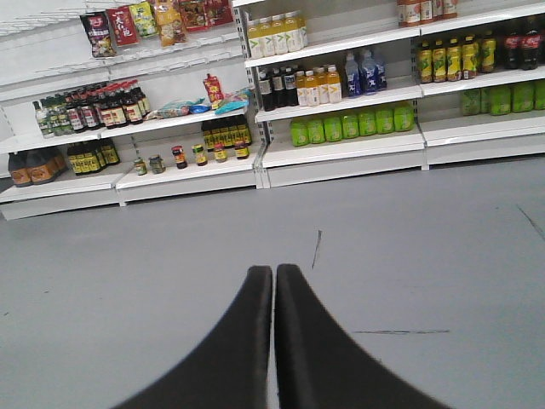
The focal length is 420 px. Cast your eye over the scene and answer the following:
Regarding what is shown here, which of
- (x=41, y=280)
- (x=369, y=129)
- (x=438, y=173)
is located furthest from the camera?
(x=369, y=129)

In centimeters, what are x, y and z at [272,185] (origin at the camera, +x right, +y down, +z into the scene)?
(0.7, -3.7, 245.0)

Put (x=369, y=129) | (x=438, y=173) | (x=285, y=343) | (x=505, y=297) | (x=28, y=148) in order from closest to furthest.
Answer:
(x=285, y=343) → (x=505, y=297) → (x=438, y=173) → (x=369, y=129) → (x=28, y=148)

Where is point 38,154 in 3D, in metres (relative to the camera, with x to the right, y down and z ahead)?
(-1.554, -0.249, 2.845)

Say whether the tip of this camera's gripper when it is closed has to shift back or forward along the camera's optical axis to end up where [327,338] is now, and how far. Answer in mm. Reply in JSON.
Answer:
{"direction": "back", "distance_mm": 40}

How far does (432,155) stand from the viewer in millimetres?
2219

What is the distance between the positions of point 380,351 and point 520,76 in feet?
5.19

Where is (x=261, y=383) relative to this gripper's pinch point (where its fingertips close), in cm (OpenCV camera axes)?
(-0.2, 0.0, -5.3)

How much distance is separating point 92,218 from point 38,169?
0.60 meters

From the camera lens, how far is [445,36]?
2.24 metres

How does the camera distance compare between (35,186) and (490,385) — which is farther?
(35,186)

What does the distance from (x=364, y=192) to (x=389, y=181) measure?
162mm

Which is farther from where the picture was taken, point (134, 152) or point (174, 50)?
point (134, 152)

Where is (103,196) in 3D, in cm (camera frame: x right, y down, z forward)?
(-104.8, 2.9, 265.0)

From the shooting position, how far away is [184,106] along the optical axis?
96.65 inches

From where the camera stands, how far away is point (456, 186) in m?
2.03

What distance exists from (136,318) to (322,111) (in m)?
1.37

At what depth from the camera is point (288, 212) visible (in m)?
2.14

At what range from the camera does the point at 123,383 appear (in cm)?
133.6

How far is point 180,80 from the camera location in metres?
2.69

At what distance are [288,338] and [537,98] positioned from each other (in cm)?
262.3

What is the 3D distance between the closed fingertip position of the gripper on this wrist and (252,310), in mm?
31

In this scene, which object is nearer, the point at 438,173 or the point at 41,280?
the point at 41,280

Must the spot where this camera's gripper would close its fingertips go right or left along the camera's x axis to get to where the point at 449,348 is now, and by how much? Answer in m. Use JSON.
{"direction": "right", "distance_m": 0.507}

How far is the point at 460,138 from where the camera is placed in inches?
85.39

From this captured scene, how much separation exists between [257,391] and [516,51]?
2471mm

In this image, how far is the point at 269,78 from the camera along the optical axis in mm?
2370
